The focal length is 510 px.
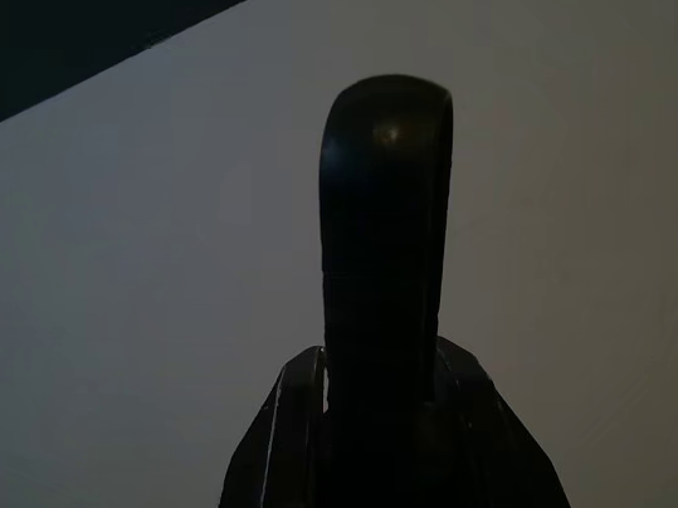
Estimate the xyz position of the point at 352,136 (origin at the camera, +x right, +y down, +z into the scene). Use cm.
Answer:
(0.2, -1.5, 6.5)

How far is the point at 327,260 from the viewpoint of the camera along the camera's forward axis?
0.226ft

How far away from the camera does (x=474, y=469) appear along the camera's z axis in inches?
2.76

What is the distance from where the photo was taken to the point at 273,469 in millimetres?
69

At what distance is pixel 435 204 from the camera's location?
65 mm

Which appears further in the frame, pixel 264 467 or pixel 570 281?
pixel 570 281

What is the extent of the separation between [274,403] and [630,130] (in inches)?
12.43

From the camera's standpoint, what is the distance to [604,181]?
327mm

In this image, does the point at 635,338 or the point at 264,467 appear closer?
the point at 264,467

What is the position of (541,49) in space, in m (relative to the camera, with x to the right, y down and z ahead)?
(0.120, -0.122, 0.310)

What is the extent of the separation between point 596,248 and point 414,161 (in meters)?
0.319

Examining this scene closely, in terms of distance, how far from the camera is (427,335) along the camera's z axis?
6.9cm

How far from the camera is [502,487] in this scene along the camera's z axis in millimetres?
66

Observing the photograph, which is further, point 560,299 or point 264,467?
point 560,299

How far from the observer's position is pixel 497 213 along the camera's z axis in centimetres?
34.2

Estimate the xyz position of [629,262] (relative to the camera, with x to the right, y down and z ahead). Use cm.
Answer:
(19.1, 0.6, 34.0)

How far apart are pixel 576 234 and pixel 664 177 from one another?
60mm

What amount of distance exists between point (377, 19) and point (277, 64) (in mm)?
69

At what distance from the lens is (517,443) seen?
71 mm

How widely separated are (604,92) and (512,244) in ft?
0.349
